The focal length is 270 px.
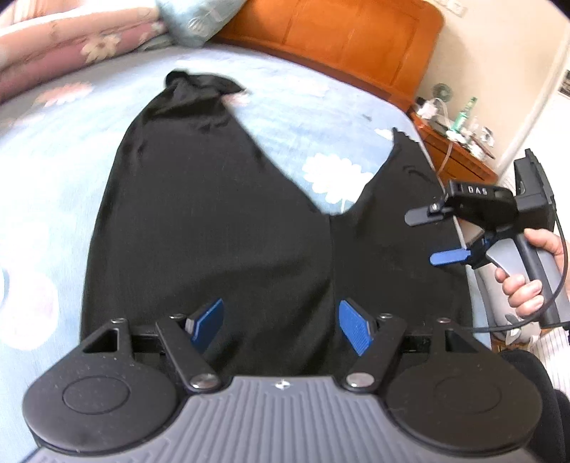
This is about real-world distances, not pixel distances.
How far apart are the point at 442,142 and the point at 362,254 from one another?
0.901m

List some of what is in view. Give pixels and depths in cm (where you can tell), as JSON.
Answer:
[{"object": "nightstand", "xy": [459, 156], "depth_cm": 88.6}, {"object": "teal pillow", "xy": [192, 17]}, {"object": "pink flowered quilt", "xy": [64, 42]}, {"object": "light blue flowered sheet", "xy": [310, 103], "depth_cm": 59.4}, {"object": "orange wooden headboard", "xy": [338, 38], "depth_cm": 86.1}]

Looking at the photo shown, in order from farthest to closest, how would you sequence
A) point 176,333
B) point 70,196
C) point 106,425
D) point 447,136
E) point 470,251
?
point 447,136, point 470,251, point 70,196, point 176,333, point 106,425

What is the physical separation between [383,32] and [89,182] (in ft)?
3.842

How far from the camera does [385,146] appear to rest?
556 mm

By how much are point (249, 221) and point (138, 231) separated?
106 mm

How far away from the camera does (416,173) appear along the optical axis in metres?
0.502

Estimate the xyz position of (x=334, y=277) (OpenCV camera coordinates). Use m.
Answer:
(0.047, 0.037, 0.239)

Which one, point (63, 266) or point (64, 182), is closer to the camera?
point (63, 266)

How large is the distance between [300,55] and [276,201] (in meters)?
0.977

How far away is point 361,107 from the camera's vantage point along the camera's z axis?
0.736 metres

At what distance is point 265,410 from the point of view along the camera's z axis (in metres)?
0.049

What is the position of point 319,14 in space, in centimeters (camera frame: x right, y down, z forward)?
(15.3, -94.0, 80.7)

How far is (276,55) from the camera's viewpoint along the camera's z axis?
0.940 m

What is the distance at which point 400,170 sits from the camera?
47.6 cm

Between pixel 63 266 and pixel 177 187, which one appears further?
pixel 177 187

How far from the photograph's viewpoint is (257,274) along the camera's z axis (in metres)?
0.216

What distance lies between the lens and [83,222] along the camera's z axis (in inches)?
7.69
